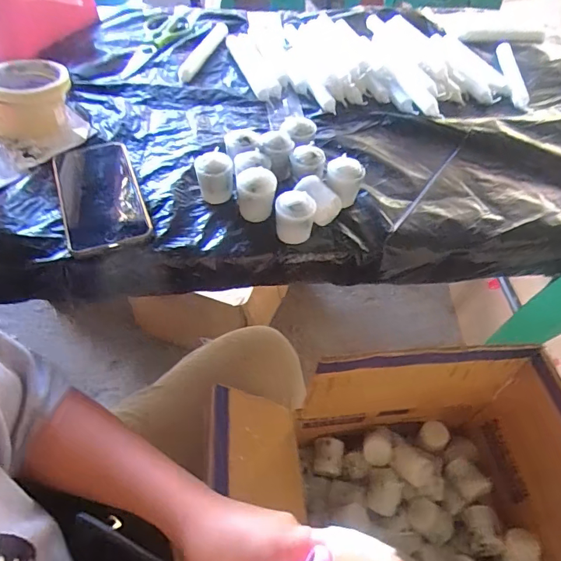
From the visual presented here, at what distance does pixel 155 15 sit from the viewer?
2.206ft

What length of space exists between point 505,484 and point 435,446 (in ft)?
0.287

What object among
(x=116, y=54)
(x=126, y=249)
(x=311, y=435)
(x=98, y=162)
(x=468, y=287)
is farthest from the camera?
(x=468, y=287)

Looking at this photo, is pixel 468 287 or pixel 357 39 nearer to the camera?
pixel 357 39

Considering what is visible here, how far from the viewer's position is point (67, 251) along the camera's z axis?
417 mm

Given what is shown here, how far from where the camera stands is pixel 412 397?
517 mm

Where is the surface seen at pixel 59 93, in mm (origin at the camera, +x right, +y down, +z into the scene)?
(-255, -215, 508)

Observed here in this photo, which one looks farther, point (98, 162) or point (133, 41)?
point (133, 41)

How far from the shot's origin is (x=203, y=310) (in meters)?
0.957

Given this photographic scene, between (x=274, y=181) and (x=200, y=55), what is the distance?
0.321m

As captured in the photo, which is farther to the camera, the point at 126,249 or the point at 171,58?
the point at 171,58

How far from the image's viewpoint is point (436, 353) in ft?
1.486

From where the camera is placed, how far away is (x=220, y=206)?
0.473 m

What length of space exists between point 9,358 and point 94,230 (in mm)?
140

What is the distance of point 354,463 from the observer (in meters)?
0.552

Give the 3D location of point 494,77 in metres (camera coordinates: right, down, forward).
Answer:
(0.310, -0.295, 0.642)

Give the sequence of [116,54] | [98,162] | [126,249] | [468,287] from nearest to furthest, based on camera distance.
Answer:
[126,249] < [98,162] < [116,54] < [468,287]

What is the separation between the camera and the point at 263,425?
0.461m

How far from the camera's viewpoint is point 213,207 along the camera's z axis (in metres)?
0.470

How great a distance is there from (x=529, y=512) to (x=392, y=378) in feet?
0.761

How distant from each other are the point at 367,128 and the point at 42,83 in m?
0.388

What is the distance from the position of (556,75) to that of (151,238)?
623mm

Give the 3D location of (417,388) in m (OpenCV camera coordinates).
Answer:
(0.155, 0.122, 0.499)
